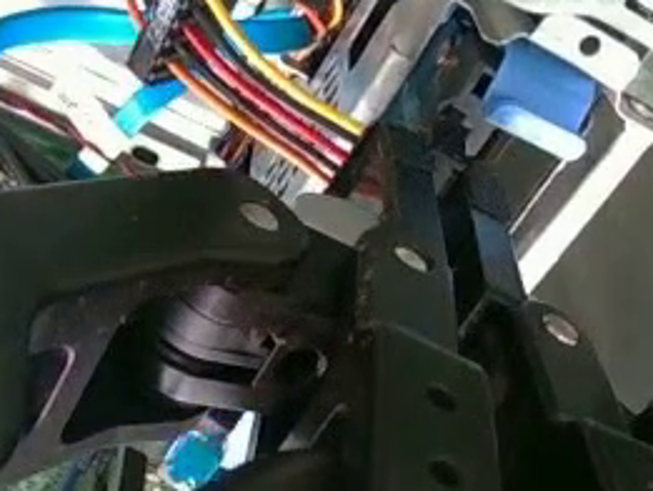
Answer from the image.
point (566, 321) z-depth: 5.0 inches
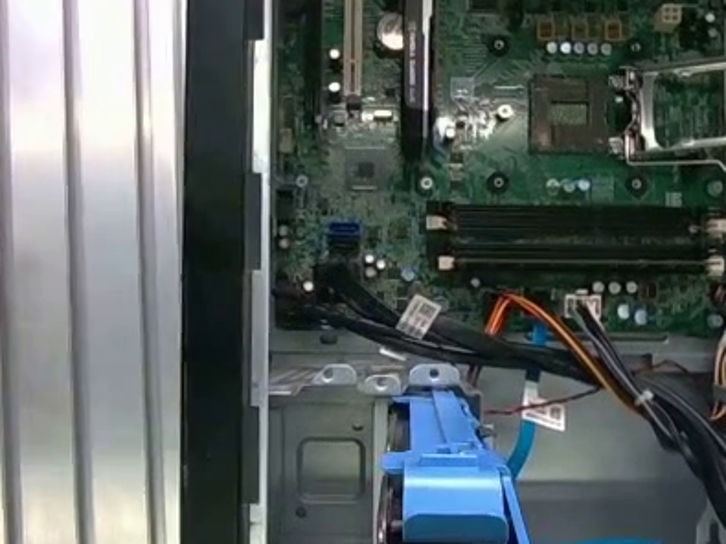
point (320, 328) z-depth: 15.3 inches
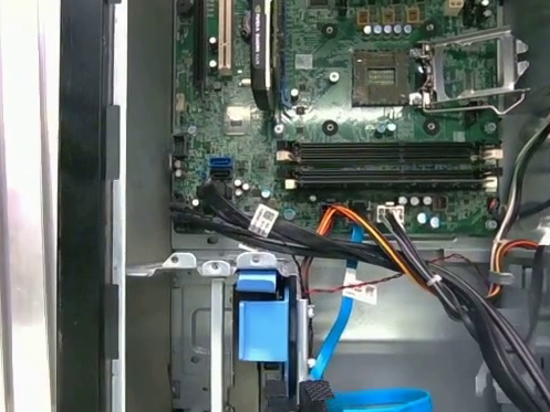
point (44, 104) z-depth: 14.6 inches
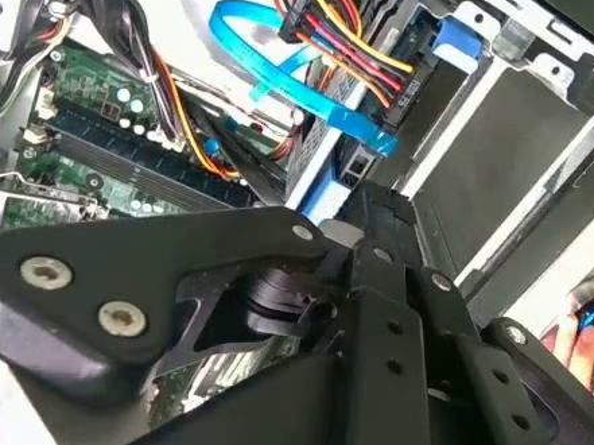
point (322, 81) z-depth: 11.1 inches
